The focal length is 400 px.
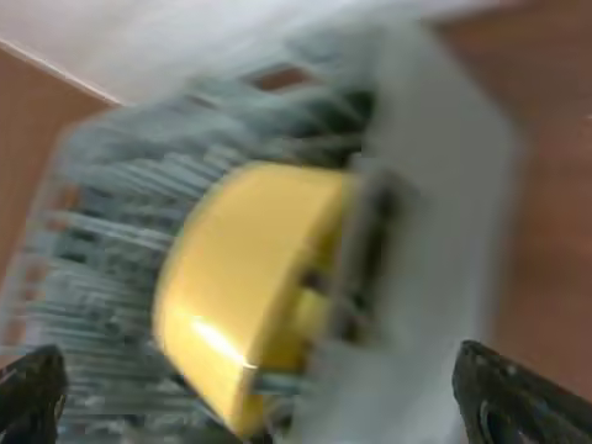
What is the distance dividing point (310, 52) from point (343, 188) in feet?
0.31

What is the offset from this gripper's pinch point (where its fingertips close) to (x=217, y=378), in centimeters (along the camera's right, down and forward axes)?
(-1.7, 1.7, 3.5)

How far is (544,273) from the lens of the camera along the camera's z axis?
0.601 feet

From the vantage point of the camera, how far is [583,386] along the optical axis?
162 mm

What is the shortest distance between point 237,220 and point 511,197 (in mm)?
142

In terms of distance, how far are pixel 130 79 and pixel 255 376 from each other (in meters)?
0.52

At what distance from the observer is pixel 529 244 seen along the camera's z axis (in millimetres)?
191

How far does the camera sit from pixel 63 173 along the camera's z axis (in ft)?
1.58

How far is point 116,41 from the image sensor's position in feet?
1.42

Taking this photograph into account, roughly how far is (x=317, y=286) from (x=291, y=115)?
16.3cm

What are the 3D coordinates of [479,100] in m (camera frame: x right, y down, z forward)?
(0.080, -0.053, 0.181)

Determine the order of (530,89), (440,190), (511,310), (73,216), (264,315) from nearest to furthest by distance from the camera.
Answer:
(264,315)
(440,190)
(511,310)
(530,89)
(73,216)

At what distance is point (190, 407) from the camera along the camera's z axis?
0.989 feet

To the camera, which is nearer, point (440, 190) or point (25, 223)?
point (440, 190)

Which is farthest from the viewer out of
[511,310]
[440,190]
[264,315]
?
[511,310]

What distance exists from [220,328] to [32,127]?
0.57 m

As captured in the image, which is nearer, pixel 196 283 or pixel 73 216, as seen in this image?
pixel 196 283

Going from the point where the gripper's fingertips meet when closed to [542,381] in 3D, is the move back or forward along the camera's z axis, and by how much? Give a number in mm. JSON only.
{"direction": "back", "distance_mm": 20}

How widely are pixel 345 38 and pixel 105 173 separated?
1.308 ft

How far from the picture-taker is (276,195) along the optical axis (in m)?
0.14

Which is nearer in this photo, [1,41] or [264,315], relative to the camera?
[264,315]

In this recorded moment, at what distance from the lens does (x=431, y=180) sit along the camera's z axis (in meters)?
0.16

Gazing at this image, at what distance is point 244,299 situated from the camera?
12.5 centimetres

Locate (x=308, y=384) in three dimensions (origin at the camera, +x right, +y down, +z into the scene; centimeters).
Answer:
(0.4, 5.1, 12.7)

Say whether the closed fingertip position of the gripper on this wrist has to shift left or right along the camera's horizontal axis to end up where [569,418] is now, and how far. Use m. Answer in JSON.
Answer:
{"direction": "right", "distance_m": 0.051}

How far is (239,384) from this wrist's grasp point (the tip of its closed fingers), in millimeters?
33

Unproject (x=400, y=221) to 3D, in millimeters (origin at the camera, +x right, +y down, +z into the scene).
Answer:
(38, 0, 150)
